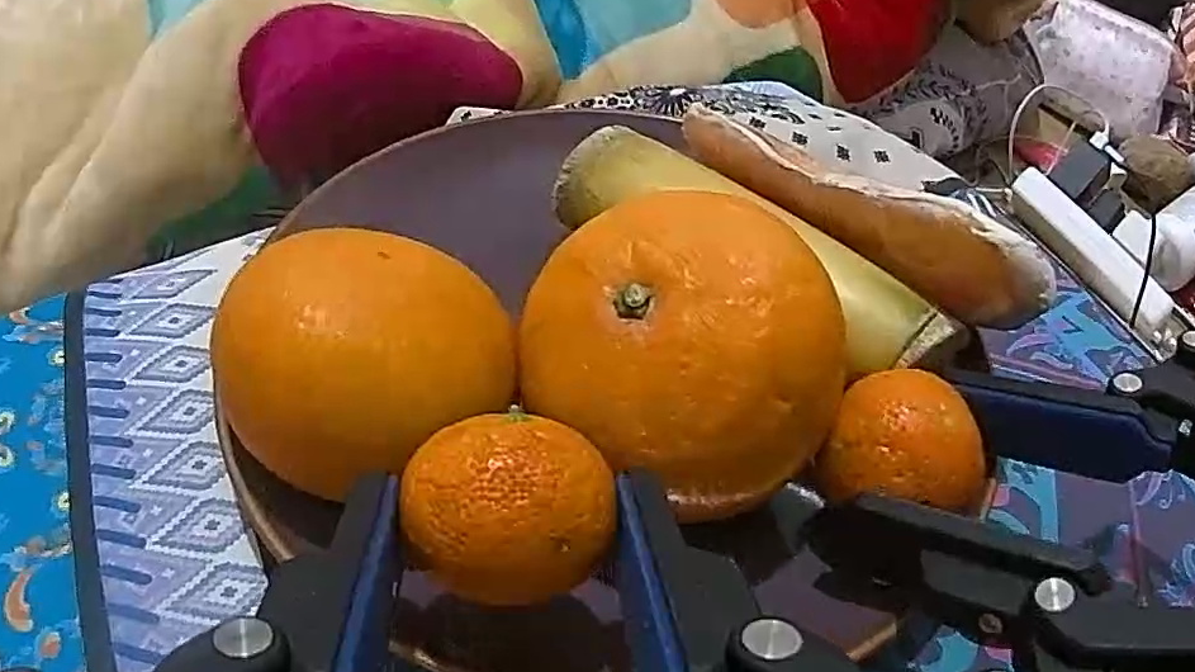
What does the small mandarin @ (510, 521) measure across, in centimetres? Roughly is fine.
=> About 3 centimetres.
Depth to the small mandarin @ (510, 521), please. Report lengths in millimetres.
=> 104 millimetres or so.
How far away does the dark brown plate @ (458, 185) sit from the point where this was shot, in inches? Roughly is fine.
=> Somewhere near 9 inches.
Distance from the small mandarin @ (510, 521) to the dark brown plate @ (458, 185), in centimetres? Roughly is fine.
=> Somewhere around 15 centimetres.
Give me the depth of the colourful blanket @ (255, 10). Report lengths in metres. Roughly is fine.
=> Estimated at 0.36 metres.
